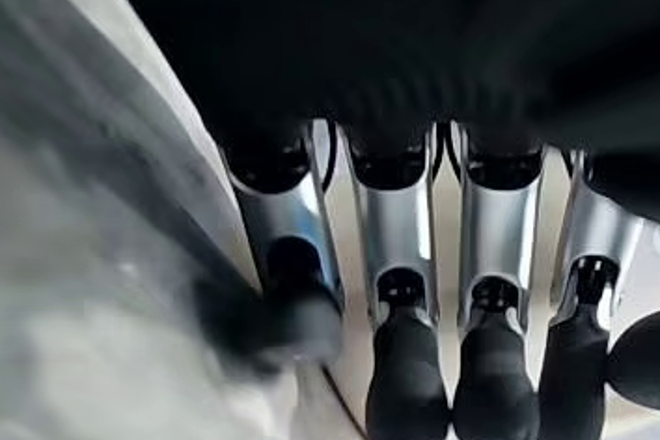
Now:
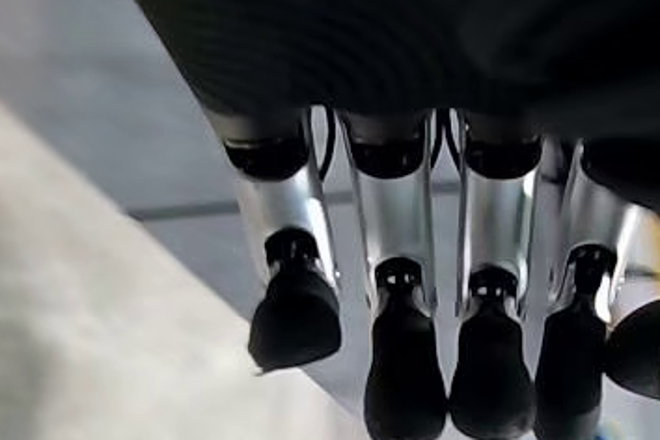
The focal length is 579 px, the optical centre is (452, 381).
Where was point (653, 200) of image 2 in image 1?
on the gripper
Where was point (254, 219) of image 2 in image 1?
moved
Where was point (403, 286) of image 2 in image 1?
moved
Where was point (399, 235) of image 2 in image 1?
moved
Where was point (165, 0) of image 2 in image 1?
on the gripper
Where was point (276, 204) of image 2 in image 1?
moved
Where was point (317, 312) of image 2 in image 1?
moved
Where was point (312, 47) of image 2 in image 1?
on the gripper
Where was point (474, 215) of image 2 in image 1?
moved
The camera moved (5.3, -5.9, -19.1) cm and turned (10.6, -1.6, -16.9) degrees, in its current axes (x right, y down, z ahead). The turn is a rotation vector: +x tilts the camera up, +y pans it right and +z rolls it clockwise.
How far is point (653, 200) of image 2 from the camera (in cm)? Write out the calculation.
Match in image 1: it moves with the camera, so can't triangulate
Estimated depth ≈ 7.0 cm
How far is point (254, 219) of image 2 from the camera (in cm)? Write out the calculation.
Match in image 1: it moved, so can't triangulate
Estimated depth ≈ 12.8 cm
